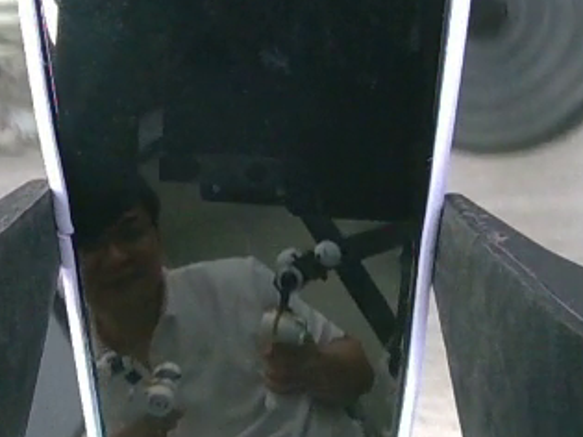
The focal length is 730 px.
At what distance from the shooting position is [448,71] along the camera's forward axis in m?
0.126

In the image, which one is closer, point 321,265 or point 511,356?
point 511,356

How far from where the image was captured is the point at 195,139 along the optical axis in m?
0.133

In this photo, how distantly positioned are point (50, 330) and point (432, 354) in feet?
0.767

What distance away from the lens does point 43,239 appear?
133 mm

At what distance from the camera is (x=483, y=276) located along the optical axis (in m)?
0.116

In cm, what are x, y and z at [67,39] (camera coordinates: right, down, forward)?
(-3.9, -3.1, 12.1)

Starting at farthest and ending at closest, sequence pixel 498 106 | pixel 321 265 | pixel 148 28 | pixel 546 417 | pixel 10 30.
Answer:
pixel 10 30 > pixel 498 106 > pixel 321 265 > pixel 148 28 > pixel 546 417

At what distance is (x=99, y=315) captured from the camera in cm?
15.5

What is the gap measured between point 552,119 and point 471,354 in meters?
0.191

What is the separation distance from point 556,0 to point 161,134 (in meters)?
0.216

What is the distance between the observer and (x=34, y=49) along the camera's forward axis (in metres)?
0.122

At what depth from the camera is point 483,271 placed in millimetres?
116

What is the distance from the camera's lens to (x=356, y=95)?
128 millimetres

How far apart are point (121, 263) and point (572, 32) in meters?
0.216

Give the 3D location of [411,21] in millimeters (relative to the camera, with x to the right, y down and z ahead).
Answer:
(20, -33, 120)

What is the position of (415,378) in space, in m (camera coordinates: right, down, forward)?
(0.027, 0.035, 0.166)

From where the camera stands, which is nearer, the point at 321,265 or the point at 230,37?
the point at 230,37

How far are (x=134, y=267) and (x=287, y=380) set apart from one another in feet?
0.141

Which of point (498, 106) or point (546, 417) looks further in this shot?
point (498, 106)

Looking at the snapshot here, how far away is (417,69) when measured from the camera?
0.410ft

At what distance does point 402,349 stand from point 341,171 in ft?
0.148

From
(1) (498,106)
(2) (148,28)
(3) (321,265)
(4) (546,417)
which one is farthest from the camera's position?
(1) (498,106)
